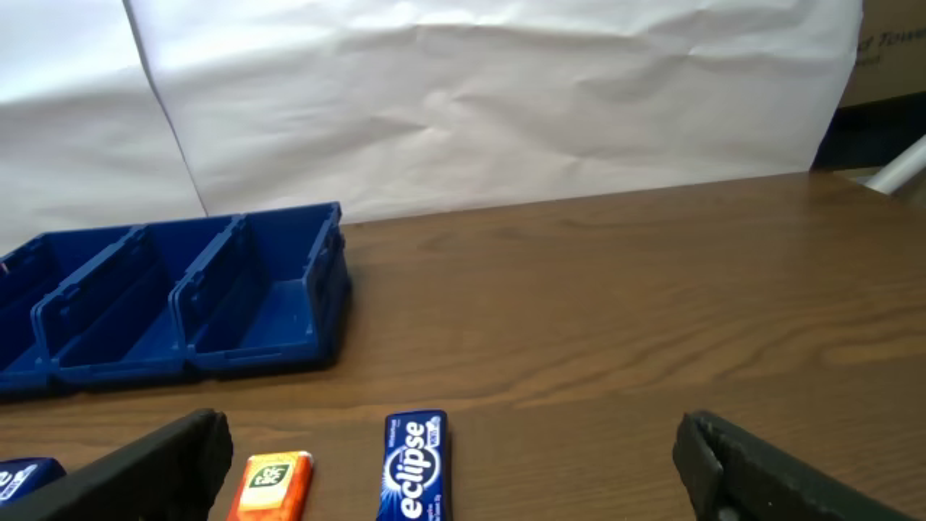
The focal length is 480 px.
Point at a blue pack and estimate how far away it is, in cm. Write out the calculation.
Location: (415, 462)
Opposite edges: (384, 465), (449, 465)
Size in pixels = 449 - 384 = 65 px
True size: about 3.7 cm
Depth = focal length * true size / size in pixels = 480 * 3.7 / 65 = 27.3 cm
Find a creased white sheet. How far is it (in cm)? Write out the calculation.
Location: (415, 106)
Opposite edges: (168, 109), (832, 109)
Size in pixels = 832 - 168 = 664 px
True size: about 80.0 cm
Depth = focal length * true size / size in pixels = 480 * 80.0 / 664 = 57.8 cm
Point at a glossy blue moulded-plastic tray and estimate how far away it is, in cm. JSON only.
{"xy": [210, 294], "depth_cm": 37.6}
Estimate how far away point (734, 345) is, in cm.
35.8
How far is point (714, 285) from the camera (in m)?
0.428
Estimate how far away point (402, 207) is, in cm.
61.4
